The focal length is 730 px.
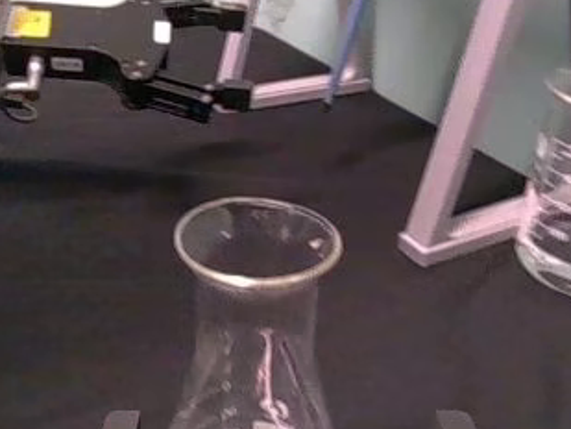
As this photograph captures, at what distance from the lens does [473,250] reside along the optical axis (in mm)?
476

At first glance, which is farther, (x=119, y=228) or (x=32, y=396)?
(x=119, y=228)

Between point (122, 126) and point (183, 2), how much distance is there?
0.626 ft

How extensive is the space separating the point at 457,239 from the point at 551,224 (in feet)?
0.197

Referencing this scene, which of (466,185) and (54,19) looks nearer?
(54,19)

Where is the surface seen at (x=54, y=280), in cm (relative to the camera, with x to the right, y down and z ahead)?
(-13.7, 3.9, 42.6)

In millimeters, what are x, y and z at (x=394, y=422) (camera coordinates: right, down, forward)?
(50, 97, 342)

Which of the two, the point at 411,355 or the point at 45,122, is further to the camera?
the point at 45,122

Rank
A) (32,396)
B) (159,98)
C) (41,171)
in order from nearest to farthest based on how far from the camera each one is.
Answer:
(32,396) < (159,98) < (41,171)

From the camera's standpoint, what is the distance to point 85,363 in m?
0.365

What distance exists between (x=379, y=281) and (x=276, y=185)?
0.136 meters

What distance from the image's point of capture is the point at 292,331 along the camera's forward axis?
0.193m

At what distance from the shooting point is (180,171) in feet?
1.834

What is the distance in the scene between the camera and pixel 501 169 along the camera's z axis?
588 mm

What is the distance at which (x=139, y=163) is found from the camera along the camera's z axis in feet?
1.856

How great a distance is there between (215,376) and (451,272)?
281 mm

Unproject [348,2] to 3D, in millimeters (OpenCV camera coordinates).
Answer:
(61, -205, 705)

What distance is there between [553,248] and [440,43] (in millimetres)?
269

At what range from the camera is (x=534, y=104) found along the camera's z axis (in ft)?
1.842

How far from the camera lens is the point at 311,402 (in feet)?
0.696

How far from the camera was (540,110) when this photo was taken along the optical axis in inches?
22.00

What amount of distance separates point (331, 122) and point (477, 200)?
0.560ft

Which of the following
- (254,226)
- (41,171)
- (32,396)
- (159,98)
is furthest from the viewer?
(41,171)
